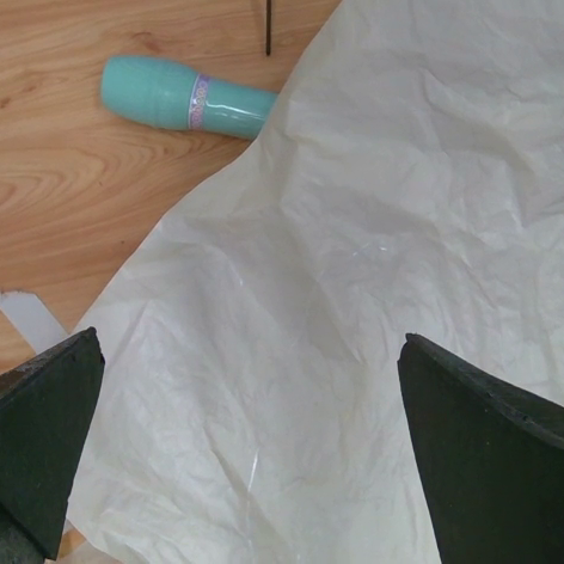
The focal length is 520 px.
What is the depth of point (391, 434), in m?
0.346
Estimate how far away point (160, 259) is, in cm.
30.8
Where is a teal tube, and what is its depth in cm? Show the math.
Position in the image: (166, 97)
Endpoints: (177, 129), (193, 70)
Size in the image = √((193 - 177)² + (129 - 70)²) = 61 px
Physical size ≈ 3.9 cm
Distance = focal length × physical size / size in the image = 520 × 3.9 / 61 = 33.2 cm
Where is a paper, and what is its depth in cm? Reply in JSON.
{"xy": [483, 196], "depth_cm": 35.5}
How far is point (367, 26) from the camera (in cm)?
35.2
